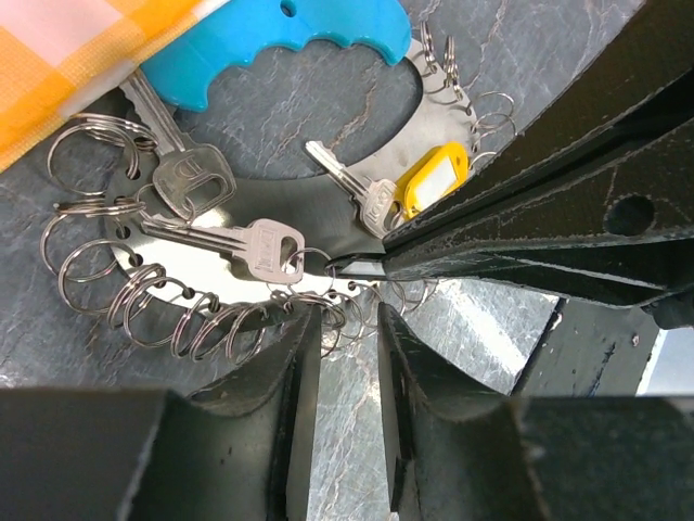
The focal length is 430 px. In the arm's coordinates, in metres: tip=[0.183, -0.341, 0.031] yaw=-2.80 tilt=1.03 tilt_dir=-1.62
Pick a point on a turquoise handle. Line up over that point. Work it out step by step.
Turquoise handle: pixel (228, 38)
Spot straight below the gripper: (319, 311)
Error right in the image ≈ -0.040 m
Error up in the image ≈ 0.094 m
Image right, in the arm's axes = (cos(yaw), sin(yaw)) = (cos(-2.80), sin(-2.80)) = (-0.942, -0.335)
Image up, in the arm's axes = (-sin(yaw), cos(yaw)) = (0.335, -0.942)
Move = error right × image right + error up × image up = -0.040 × (-0.942, -0.335) + 0.094 × (0.335, -0.942) = (0.069, -0.075) m
New position = tip + move = (0.183, -0.341) + (0.069, -0.075) = (0.252, -0.416) m
Length of the move = √(0.069² + (-0.075)²) = 0.102 m
Lined up to begin with (within 0.02 m)? 0.102 ≥ 0.02, so no
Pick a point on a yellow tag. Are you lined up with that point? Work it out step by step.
Yellow tag: pixel (439, 173)
Spot straight below the gripper: (319, 311)
Error right in the image ≈ 0.056 m
Error up in the image ≈ 0.061 m
Image right, in the arm's axes = (cos(yaw), sin(yaw)) = (cos(-2.80), sin(-2.80)) = (-0.942, -0.335)
Image up, in the arm's axes = (-sin(yaw), cos(yaw)) = (0.335, -0.942)
Move = error right × image right + error up × image up = 0.056 × (-0.942, -0.335) + 0.061 × (0.335, -0.942) = (-0.032, -0.076) m
New position = tip + move = (0.183, -0.341) + (-0.032, -0.076) = (0.151, -0.417) m
Length of the move = √((-0.032)² + (-0.076)²) = 0.082 m
Lined up (within 0.02 m)? 0.082 ≥ 0.02, so no
